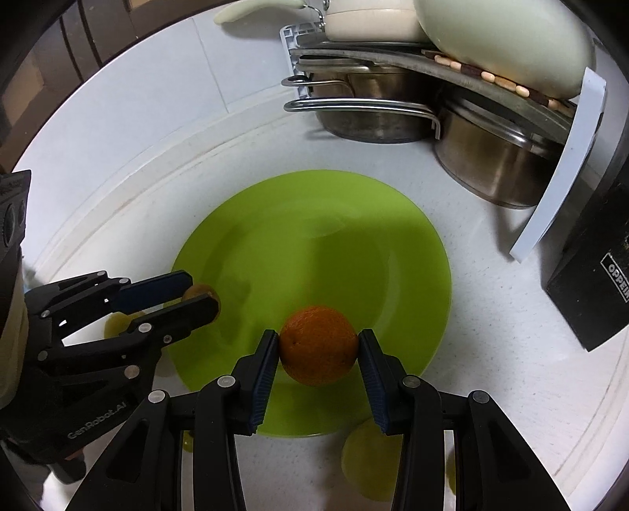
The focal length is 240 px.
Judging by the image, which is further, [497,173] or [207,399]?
[497,173]

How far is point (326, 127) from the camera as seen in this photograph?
0.301 m

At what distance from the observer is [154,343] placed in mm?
88

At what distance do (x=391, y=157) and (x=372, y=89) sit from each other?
85 mm

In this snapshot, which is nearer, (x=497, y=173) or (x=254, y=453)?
(x=254, y=453)

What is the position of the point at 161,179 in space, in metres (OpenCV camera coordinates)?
(-0.269, -0.156, 0.334)

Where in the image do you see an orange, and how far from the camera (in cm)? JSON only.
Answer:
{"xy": [319, 345], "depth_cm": 10.1}

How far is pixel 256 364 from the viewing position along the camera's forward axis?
86 mm

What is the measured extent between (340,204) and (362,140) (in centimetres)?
13.4

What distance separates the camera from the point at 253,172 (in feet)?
0.912

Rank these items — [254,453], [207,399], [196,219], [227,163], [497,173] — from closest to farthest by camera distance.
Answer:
1. [207,399]
2. [254,453]
3. [497,173]
4. [196,219]
5. [227,163]

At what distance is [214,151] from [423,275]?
0.363 m

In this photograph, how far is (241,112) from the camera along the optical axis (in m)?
0.323

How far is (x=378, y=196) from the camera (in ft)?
0.632

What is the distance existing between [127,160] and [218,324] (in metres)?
0.357

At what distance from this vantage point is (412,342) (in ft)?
0.423

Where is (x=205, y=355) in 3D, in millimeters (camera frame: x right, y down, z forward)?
(-78, 59, 148)

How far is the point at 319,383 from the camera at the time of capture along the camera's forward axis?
0.104 metres
